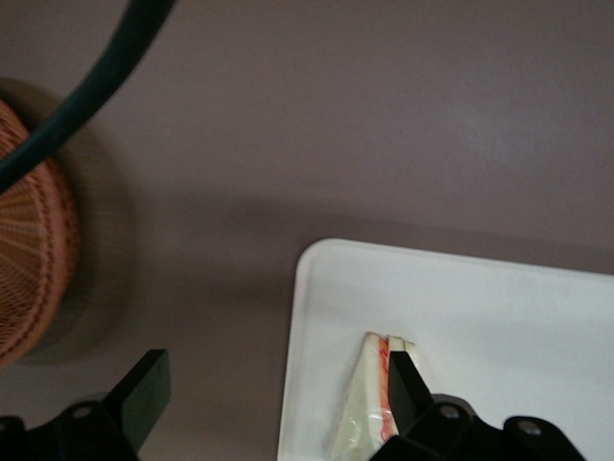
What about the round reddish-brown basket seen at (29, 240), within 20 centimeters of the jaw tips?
no
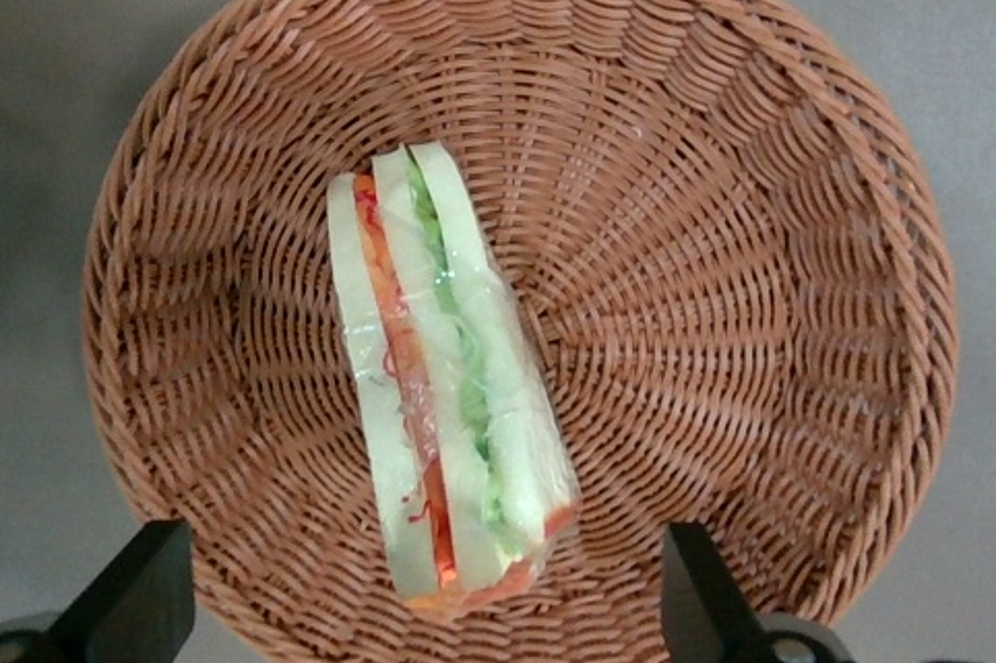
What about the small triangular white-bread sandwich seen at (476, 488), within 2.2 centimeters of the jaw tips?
no
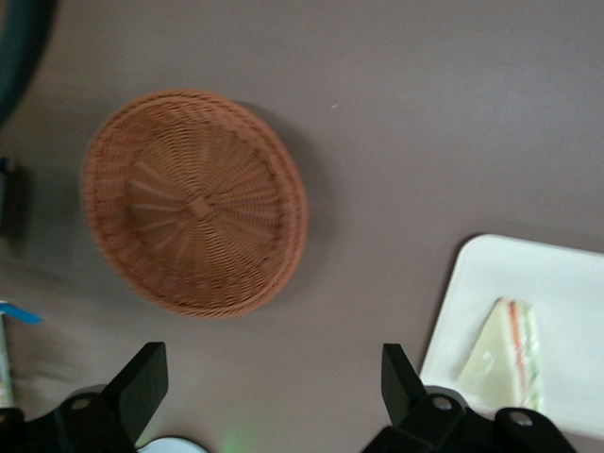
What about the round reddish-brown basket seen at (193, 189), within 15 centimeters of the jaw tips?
no
